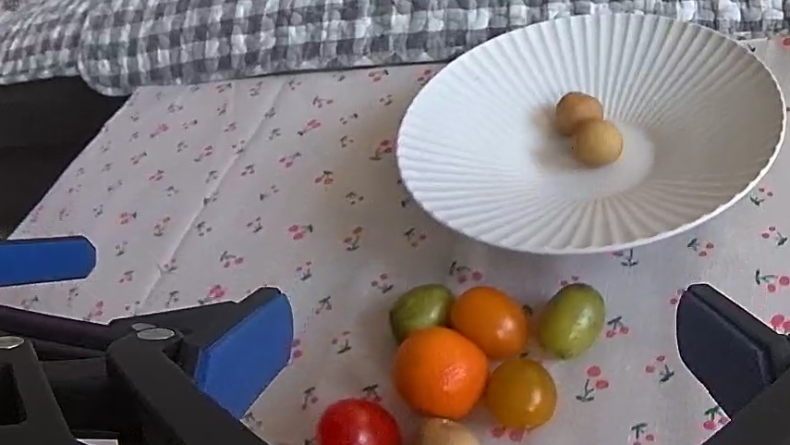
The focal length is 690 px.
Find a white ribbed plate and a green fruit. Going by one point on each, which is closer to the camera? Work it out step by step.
White ribbed plate: at (693, 105), depth ≈ 39.5 cm
Green fruit: at (569, 323), depth ≈ 29.1 cm
Comparison: 29.1 < 39.5
Answer: green fruit
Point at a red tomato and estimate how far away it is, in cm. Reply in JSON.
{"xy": [358, 439], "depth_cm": 25.3}
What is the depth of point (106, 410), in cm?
7.7
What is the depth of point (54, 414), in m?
0.062
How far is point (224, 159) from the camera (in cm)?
48.8
